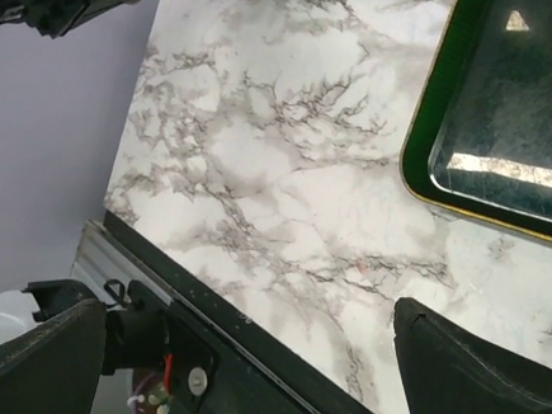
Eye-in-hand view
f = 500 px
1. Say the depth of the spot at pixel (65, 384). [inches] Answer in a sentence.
Seen from the camera, the spot at pixel (65, 384) lies at a depth of 4.5 in.
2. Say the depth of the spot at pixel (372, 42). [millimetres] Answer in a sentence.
The estimated depth of the spot at pixel (372, 42) from the camera is 412 mm.
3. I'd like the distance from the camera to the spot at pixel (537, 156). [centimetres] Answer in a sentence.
From the lens, the spot at pixel (537, 156) is about 29.7 cm away.
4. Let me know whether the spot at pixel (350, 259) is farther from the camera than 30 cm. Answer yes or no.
Yes.
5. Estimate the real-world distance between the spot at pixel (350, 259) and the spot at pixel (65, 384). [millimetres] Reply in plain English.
Straight-line distance, the spot at pixel (350, 259) to the spot at pixel (65, 384): 295 mm.
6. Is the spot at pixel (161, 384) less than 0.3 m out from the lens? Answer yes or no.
No.
